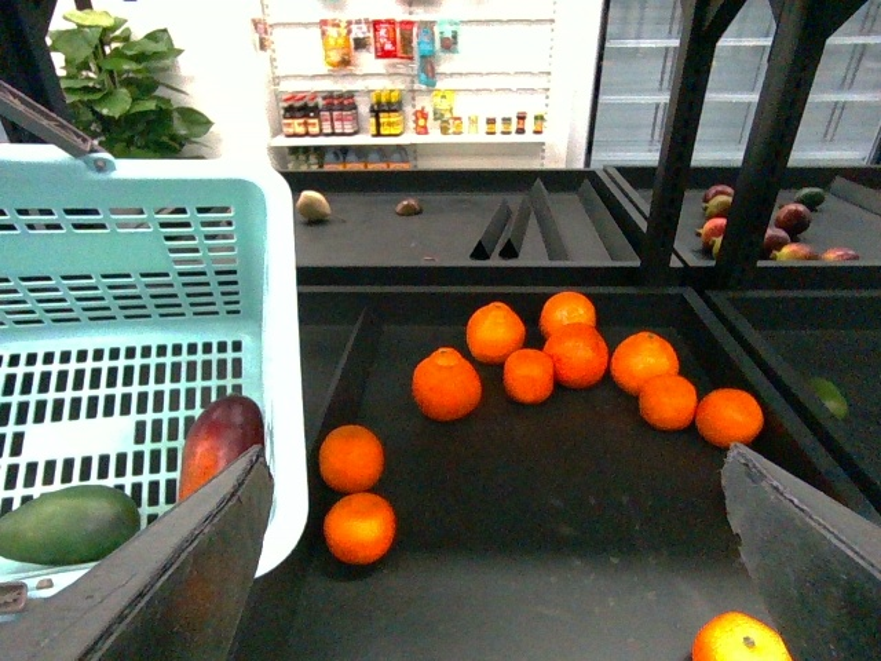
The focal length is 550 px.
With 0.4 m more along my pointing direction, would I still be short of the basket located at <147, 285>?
No
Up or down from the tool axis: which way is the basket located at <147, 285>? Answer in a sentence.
Go down.
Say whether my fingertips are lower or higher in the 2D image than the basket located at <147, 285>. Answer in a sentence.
The fingertips are lower in the 2D image.
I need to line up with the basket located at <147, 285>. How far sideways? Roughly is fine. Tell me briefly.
Estimate: 0.25 m left.
